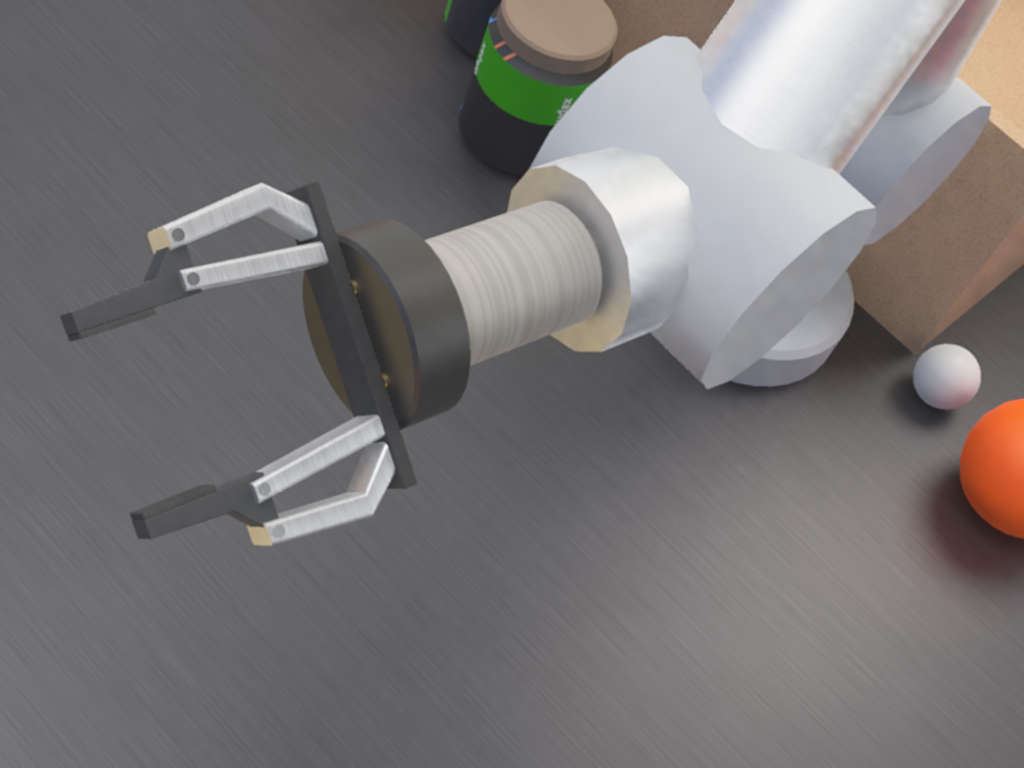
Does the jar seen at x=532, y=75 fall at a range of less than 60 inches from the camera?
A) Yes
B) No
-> A
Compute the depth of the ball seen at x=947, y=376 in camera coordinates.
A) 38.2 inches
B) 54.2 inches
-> A
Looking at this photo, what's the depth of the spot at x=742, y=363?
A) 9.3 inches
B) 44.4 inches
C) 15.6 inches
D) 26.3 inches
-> D
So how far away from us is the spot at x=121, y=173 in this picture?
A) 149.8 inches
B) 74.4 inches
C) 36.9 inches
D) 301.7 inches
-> C
